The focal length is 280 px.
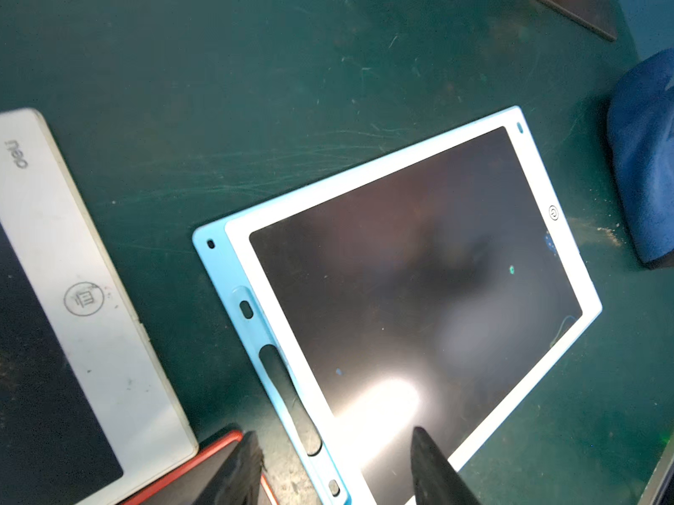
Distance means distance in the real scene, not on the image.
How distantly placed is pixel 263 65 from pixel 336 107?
47 mm

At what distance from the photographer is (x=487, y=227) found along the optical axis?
0.218 meters

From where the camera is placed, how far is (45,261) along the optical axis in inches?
4.41

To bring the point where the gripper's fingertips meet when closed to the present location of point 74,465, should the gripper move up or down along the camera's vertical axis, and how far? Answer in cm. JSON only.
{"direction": "down", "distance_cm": 2.0}

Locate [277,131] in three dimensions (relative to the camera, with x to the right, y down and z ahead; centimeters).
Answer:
(-3.4, -6.3, 16.4)

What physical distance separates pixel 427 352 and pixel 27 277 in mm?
198

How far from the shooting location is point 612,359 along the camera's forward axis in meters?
0.253

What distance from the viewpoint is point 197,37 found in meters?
0.156

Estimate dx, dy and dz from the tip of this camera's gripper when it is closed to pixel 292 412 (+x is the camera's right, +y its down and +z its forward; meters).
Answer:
(-0.022, 0.020, 0.049)

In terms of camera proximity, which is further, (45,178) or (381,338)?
(381,338)

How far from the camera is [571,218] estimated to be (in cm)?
26.4

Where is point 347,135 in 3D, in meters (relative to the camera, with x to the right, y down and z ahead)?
(0.007, -0.067, 0.182)

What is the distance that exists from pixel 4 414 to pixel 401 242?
195mm

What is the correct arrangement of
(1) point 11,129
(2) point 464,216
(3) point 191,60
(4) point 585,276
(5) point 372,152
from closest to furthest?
1. (1) point 11,129
2. (3) point 191,60
3. (5) point 372,152
4. (2) point 464,216
5. (4) point 585,276

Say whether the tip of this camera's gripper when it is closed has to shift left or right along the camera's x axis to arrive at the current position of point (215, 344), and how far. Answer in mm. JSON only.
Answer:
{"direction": "left", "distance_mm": 57}

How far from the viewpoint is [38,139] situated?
11.9cm

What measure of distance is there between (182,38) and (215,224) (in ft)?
0.305

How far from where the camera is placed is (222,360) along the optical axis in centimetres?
13.2

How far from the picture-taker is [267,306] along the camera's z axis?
143 mm

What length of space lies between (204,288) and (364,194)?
0.344 ft

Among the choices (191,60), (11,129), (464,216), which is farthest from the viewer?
(464,216)

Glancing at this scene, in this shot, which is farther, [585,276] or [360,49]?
[585,276]

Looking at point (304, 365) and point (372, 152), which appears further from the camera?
point (372, 152)

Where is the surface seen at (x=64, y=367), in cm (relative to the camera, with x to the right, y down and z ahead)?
(-10.8, 4.2, 10.8)

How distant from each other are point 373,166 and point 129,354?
16.0 centimetres

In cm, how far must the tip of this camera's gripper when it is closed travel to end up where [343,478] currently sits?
7.5

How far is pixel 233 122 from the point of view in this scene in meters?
0.155
